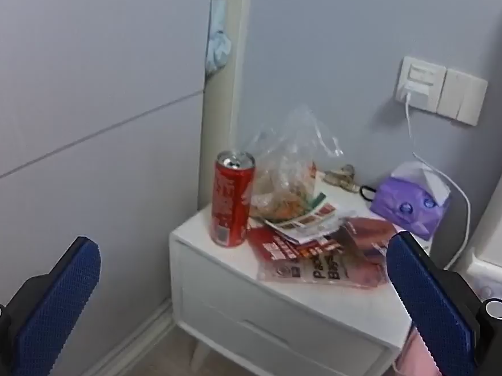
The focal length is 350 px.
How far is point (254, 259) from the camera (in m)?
0.512
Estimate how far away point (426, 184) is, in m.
0.601
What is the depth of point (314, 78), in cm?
71.5
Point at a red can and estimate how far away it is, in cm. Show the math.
Pixel: (234, 174)
Endpoints: (213, 197), (250, 200)
Size in pixels = sqrt((250 - 213)**2 + (200 - 197)**2) = 37 px
Physical size ~ 5.5 cm
Depth = focal length * physical size / size in pixels = 350 * 5.5 / 37 = 52.0 cm
